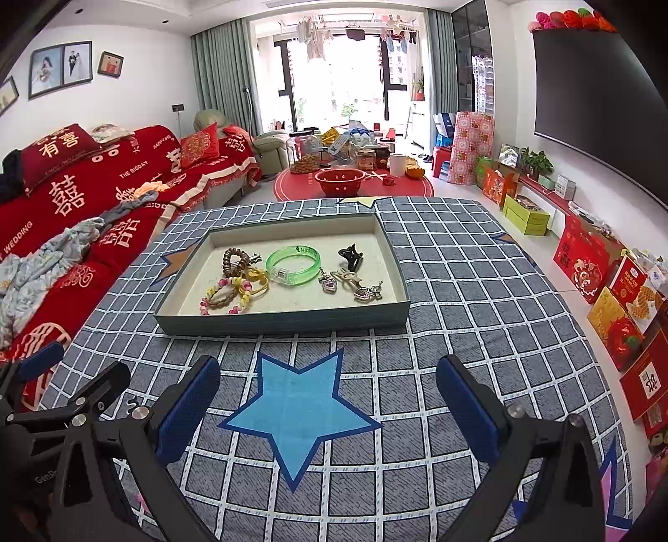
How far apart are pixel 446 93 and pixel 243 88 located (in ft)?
8.465

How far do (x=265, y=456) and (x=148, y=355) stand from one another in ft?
0.633

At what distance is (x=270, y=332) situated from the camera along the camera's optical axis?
10.40 inches

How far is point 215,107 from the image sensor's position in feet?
8.417

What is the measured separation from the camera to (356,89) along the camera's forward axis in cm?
351.8

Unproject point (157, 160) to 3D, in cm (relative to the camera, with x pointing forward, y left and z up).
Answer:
(156.1, 137.1, 100.4)

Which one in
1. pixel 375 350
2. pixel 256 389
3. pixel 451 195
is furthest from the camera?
pixel 451 195

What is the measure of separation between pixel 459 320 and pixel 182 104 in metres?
3.459

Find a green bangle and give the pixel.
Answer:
(293, 264)

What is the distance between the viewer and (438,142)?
2.600 meters

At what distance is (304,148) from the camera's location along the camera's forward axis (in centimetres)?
131.1

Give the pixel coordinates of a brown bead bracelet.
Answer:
[234,261]

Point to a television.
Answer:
[593,100]

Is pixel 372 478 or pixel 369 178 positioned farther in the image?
pixel 369 178

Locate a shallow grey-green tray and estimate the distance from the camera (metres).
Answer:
[284, 323], 0.253 metres

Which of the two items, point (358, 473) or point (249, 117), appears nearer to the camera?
point (358, 473)

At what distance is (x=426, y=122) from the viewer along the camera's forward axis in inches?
109.12

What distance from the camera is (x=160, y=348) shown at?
0.840ft

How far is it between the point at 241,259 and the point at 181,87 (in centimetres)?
335.2

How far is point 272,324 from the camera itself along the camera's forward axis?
0.831 feet

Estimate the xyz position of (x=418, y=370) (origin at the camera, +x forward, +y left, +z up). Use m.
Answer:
(0.217, -0.085, -0.079)
